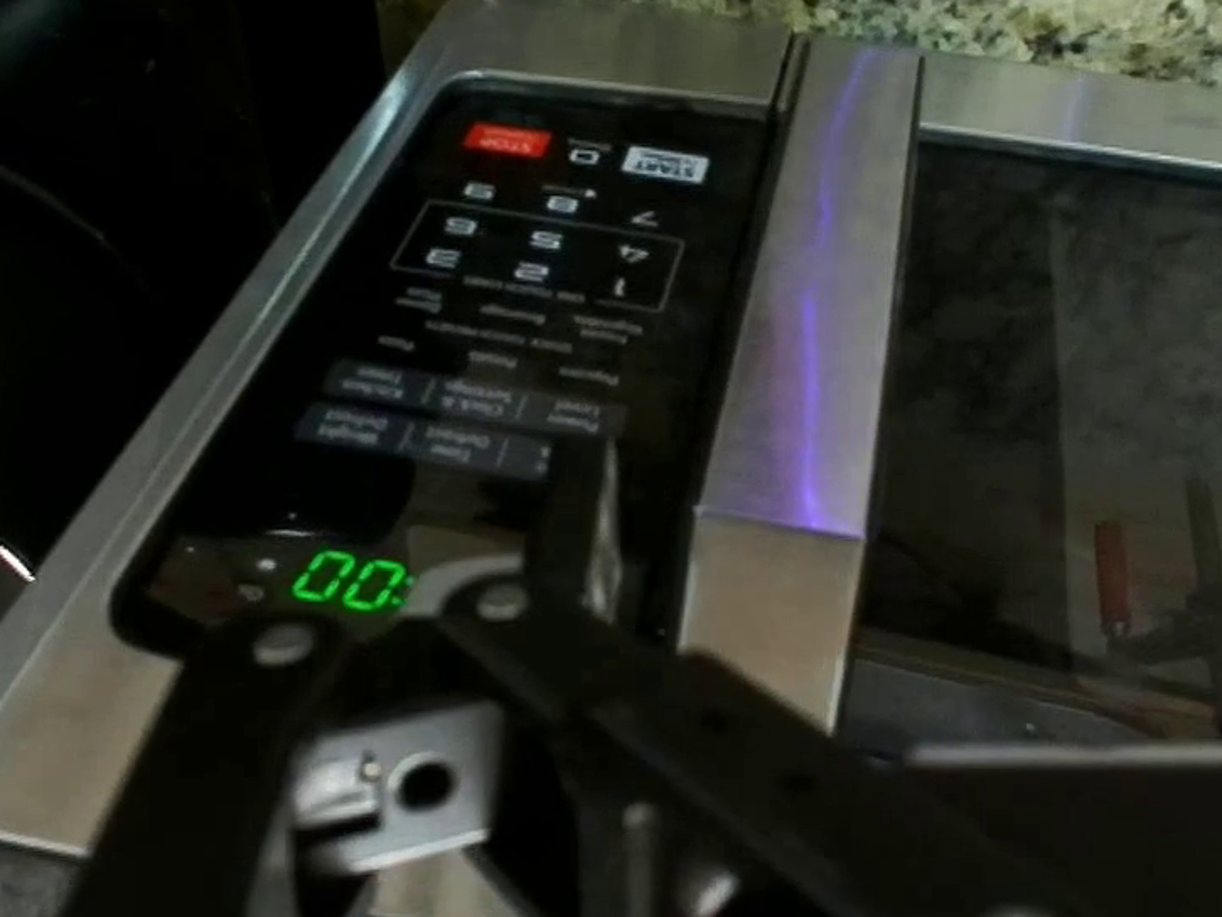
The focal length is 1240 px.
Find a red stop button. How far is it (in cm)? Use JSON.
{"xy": [504, 144], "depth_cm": 29.9}
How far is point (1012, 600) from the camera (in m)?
0.211
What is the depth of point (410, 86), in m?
0.311
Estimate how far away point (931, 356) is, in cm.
25.4
